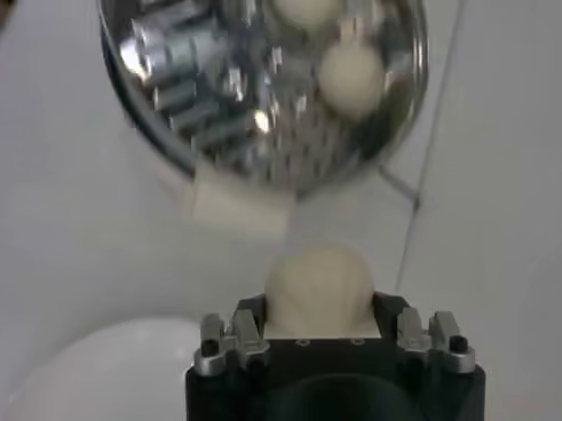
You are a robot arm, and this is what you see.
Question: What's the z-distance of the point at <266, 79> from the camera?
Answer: Estimated at 384 millimeters.

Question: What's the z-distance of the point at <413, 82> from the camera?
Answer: Estimated at 363 millimeters.

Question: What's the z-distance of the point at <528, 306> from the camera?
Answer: Estimated at 672 millimeters.

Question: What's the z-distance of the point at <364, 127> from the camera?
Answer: Estimated at 395 millimeters.

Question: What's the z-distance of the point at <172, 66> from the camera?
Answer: Estimated at 352 millimeters.

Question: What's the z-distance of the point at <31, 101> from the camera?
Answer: Estimated at 446 millimeters.

